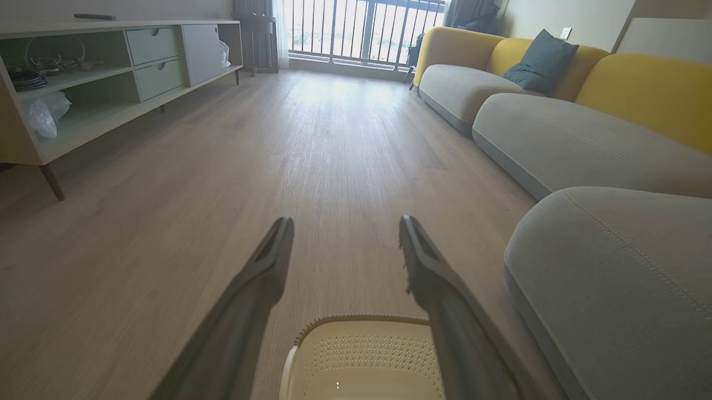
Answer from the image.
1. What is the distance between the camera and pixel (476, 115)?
169.9 cm or so.
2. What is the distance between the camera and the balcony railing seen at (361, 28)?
318.1 cm or so.
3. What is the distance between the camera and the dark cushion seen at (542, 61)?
167.4 cm or so.
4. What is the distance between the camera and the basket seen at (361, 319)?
45.9 cm or so.
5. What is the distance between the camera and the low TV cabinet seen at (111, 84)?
107.3 cm or so.
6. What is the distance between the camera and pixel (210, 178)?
105.0 cm or so.
